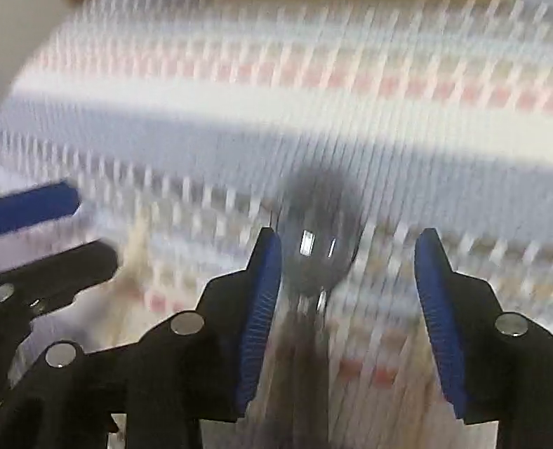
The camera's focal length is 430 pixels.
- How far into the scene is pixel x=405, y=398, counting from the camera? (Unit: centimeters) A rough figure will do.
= 15
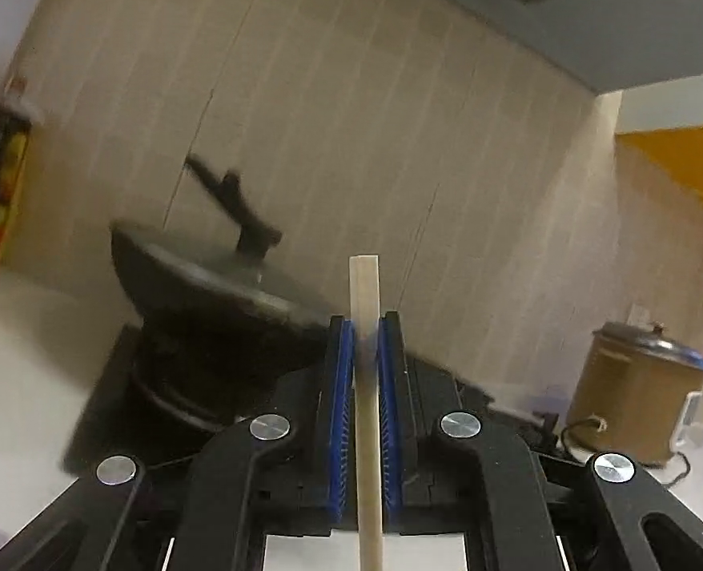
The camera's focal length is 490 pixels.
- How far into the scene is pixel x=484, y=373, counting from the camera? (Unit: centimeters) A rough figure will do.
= 103
